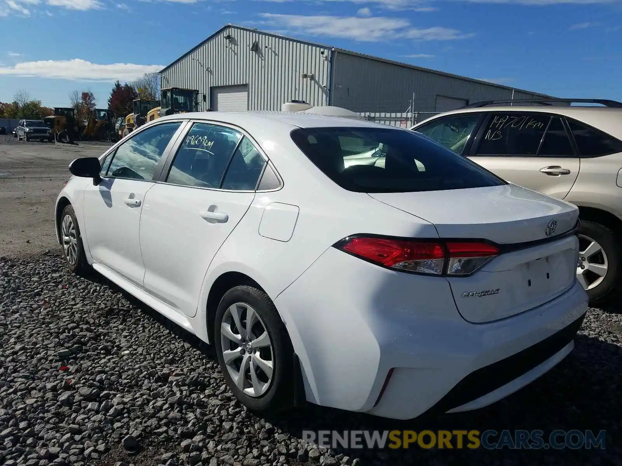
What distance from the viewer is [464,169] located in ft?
9.71

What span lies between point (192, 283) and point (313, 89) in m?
22.9

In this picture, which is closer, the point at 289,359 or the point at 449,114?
the point at 289,359

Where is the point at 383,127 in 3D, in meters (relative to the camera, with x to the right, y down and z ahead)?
(0.48, -0.70, 3.27)

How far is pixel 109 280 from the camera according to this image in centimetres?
454

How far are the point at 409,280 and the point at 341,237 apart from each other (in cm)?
34

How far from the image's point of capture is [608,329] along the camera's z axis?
151 inches

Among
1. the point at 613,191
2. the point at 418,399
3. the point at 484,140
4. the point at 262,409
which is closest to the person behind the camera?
the point at 418,399

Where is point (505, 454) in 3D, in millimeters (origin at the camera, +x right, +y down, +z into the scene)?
(953, 1084, 2414)

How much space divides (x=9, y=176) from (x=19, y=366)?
1301 cm

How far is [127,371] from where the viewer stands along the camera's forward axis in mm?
3066

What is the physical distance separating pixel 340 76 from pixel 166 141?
21.7m

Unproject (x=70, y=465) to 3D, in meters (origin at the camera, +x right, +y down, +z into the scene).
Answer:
(-1.09, 1.05, 2.23)

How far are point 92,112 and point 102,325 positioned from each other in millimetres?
43997

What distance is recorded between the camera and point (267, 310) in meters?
2.31

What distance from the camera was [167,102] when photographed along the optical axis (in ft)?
91.7

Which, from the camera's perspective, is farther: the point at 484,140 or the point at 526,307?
the point at 484,140

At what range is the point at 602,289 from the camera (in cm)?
416

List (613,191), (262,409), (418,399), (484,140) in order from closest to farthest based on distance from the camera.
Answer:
(418,399)
(262,409)
(613,191)
(484,140)

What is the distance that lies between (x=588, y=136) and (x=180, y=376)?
385 cm

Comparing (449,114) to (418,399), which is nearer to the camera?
(418,399)

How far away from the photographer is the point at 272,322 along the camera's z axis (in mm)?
2301

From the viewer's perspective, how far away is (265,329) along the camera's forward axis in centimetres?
238
